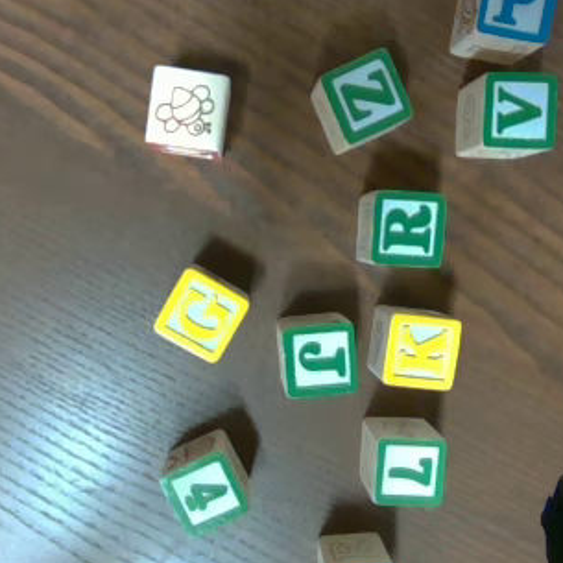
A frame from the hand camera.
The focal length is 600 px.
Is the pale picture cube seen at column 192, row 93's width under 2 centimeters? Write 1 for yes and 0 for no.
0
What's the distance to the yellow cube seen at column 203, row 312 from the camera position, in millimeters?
245 millimeters.
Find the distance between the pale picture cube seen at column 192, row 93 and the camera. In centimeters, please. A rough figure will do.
24 centimeters.
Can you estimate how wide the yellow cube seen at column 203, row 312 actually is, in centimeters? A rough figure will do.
3 centimeters.
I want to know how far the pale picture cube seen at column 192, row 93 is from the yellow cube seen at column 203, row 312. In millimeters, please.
87 millimeters.
